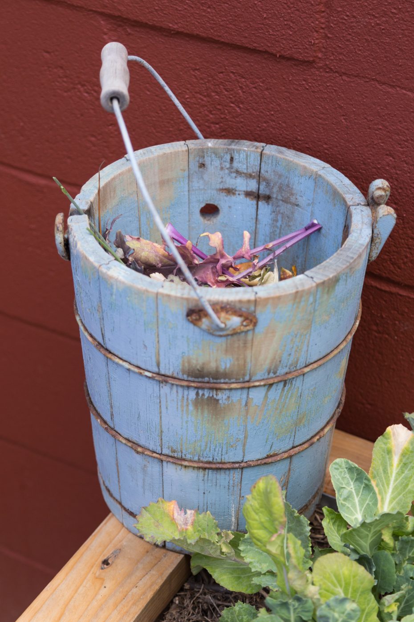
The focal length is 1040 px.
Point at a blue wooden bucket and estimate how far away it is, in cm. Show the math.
Location: (204, 376)
Edge pixels: (183, 504), (257, 143)
Size in pixels = √((257 - 183)² + (504 - 143)²) = 369 px
Real size ≈ 35.2 cm
Depth = focal length × real size / size in pixels = 1040 × 35.2 / 369 = 99.2 cm
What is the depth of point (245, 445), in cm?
98.4
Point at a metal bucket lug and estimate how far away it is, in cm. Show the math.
Location: (380, 215)
Edge pixels: (375, 259), (380, 179)
Size in pixels = √((380 - 375)² + (259 - 179)²) = 80 px
Real size ≈ 7.7 cm
Depth = focal length × real size / size in pixels = 1040 × 7.7 / 80 = 100.1 cm
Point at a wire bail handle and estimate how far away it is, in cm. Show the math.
Location: (119, 104)
Edge pixels: (107, 44), (221, 335)
Size in pixels = √((221 - 107)² + (335 - 44)²) = 313 px
Real size ≈ 26.8 cm
Depth = focal length × real size / size in pixels = 1040 × 26.8 / 313 = 89.0 cm
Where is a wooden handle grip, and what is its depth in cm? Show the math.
Location: (114, 76)
Edge pixels: (113, 41), (113, 111)
Size in pixels = 111 - 41 = 70 px
Real size ≈ 6.1 cm
Depth = focal length × real size / size in pixels = 1040 × 6.1 / 70 = 90.6 cm
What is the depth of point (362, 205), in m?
1.008
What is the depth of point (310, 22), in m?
1.098
